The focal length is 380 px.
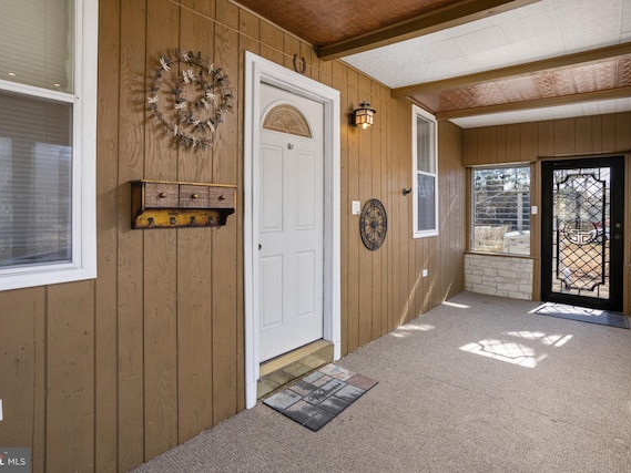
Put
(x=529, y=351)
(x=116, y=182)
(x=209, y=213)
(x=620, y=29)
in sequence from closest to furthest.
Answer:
(x=116, y=182), (x=209, y=213), (x=620, y=29), (x=529, y=351)

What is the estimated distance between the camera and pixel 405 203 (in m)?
4.30

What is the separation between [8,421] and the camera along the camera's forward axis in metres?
1.52

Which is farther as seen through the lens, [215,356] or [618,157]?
[618,157]

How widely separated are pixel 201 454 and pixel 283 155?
200cm

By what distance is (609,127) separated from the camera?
481 centimetres

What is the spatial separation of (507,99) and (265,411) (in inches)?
160

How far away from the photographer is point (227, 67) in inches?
90.3

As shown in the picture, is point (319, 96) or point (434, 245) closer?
point (319, 96)

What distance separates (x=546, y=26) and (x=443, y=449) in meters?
2.81

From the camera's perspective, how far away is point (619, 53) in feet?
9.54

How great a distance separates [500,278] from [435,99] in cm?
290

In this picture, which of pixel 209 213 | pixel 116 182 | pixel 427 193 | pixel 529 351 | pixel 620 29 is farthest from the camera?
pixel 427 193

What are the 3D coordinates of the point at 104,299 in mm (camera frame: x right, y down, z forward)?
(-997, 299, 1786)

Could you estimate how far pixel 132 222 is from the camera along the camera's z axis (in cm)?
187

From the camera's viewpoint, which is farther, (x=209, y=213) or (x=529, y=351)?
(x=529, y=351)

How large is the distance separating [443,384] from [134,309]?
7.29 feet

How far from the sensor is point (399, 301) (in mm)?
4230

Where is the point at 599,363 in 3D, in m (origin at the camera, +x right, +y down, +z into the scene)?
(2.40, 1.08, 3.28)

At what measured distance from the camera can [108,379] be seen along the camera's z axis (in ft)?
5.93

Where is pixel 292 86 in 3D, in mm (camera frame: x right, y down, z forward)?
(-174, -1108, 2819)

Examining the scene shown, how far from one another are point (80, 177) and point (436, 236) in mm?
4258

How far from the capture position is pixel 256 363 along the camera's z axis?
2518 millimetres
